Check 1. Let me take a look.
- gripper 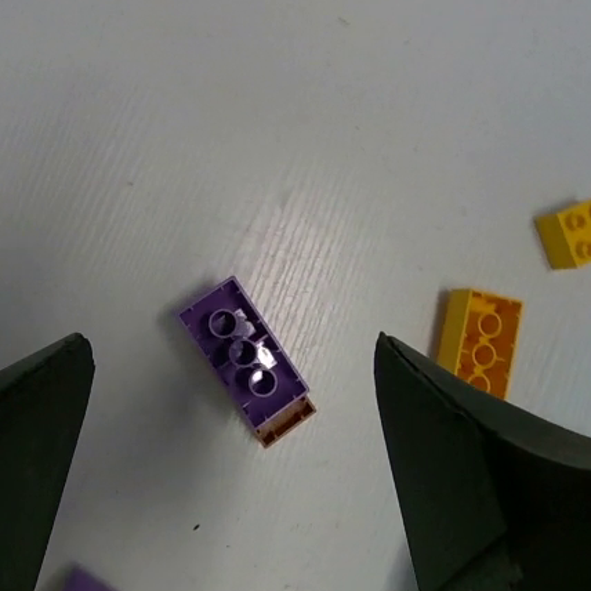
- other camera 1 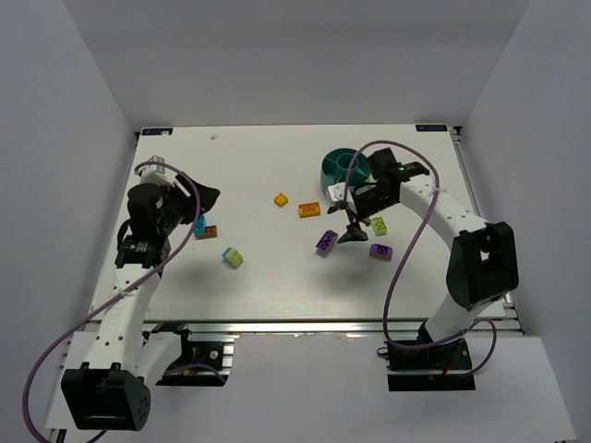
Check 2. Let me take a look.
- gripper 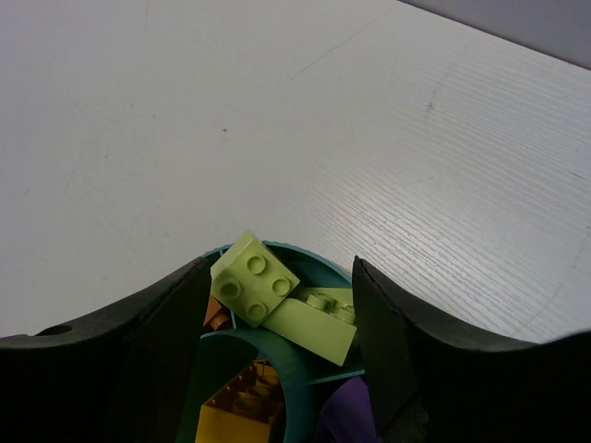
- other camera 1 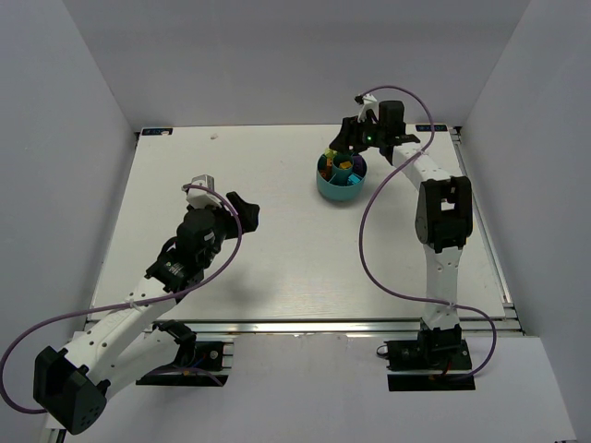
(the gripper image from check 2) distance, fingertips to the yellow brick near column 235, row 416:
7 centimeters.
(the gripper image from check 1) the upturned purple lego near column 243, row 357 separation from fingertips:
10 centimeters.
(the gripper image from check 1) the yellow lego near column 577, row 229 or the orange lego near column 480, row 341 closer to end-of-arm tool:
The orange lego.
